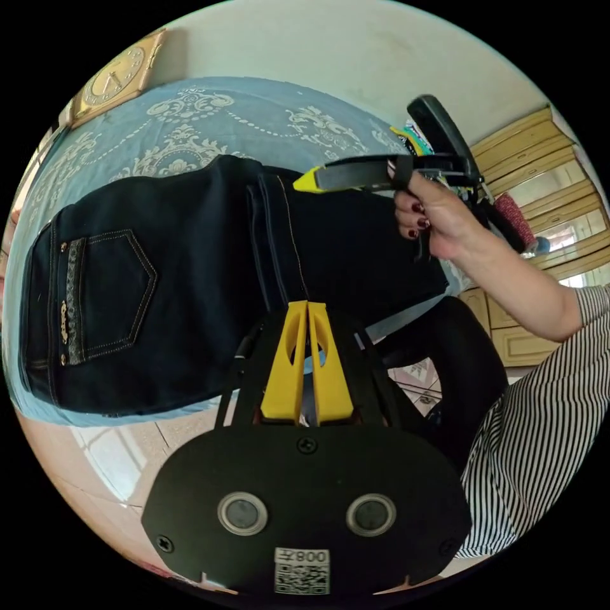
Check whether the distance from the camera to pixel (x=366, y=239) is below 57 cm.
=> Yes.
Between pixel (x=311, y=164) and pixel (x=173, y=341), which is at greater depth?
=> Pixel (x=311, y=164).
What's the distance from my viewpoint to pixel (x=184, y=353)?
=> 18.4 cm.
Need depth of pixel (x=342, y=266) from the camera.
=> 29.5 cm.
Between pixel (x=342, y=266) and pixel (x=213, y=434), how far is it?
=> 28.9 cm.
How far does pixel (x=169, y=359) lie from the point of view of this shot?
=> 17.4 cm.
